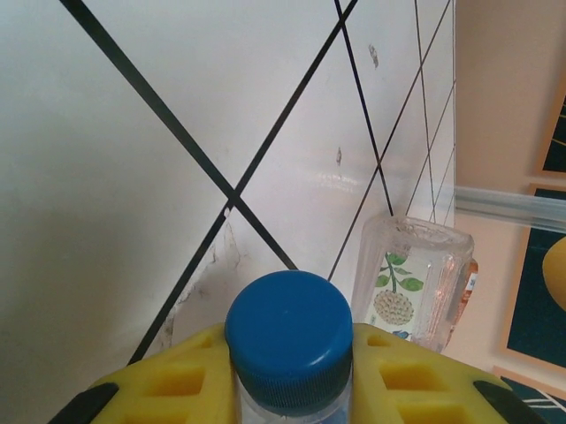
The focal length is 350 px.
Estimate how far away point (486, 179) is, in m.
0.595
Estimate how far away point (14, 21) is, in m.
0.062
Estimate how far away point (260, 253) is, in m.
0.139
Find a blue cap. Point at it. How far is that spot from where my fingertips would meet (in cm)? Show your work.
Where the fingertips would meet: pixel (290, 344), depth ≈ 9.3 cm
Blue cap: pixel (287, 330), depth ≈ 7.5 cm
Forward = object depth - fingertip depth = 7.5 - 9.3 = -1.8 cm
Right of the fingertips ≈ -0.1 cm
Down from the fingertips ≈ -1.0 cm
Distance = √(forward² + right² + down²) = √((-1.8)² + (-0.1)² + (-1.0)²) = 2.1 cm
